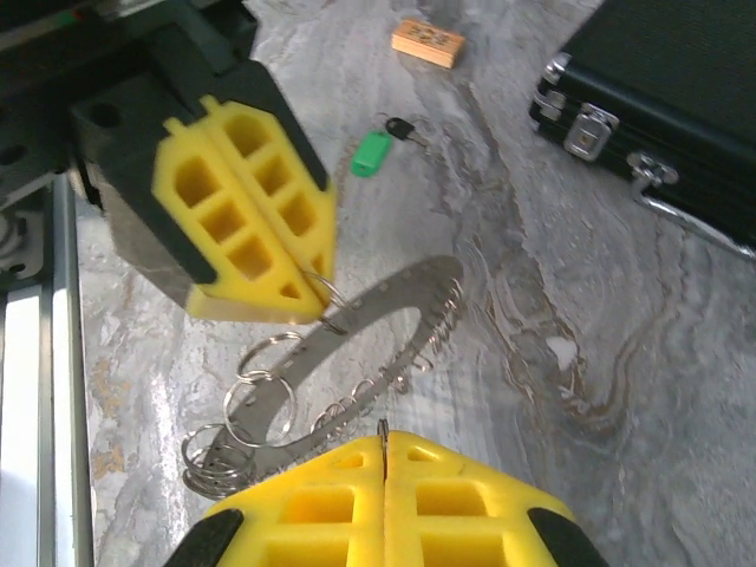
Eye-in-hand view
[request] Sideways distance, fingertips to the green-tagged key in centimetres?
[reply] Left: 0.8 centimetres.
[request] Looking down the gripper's axis, how far ahead of the tips is the green-tagged key in centimetres?
[reply] 29.9 centimetres.
[request] How much does the wrist need to advance for the fingertips to be even with the small wooden block in centimetres?
[reply] 39.8 centimetres.
[request] wrist cam: the green-tagged key above or below the jaws' center line, how far
In centimetres, please.
[reply] Up: 0.6 centimetres.
[request] Where does the small wooden block sit, left or right, with respect to the gripper?
[reply] Right.
[request] Find how much the small wooden block is above or below the end effector axis, per the wrist camera. In centimetres, please.
[reply] Up: 9.6 centimetres.
